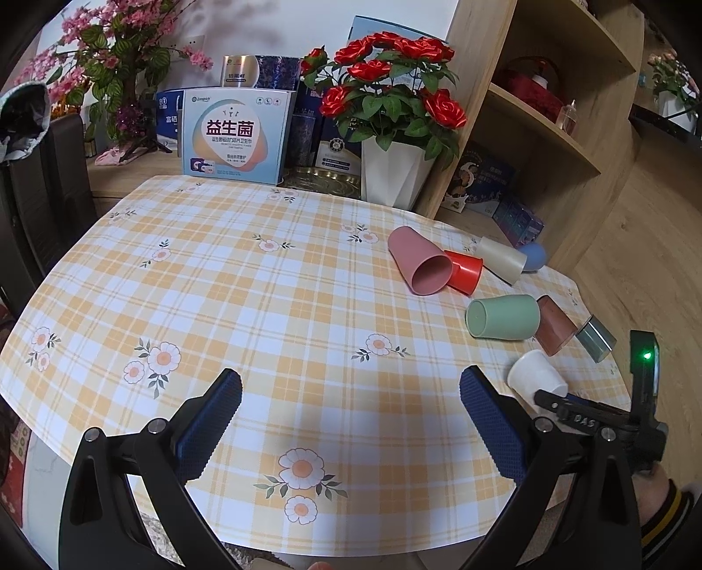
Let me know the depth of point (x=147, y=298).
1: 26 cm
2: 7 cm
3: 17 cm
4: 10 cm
1
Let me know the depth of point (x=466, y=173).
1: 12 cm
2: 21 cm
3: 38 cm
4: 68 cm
4
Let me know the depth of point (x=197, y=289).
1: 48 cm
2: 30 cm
2
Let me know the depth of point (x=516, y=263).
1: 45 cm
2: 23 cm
1
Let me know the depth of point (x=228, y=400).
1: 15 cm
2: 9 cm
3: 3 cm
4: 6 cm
2
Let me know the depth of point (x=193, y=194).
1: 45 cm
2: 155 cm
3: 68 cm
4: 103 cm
1
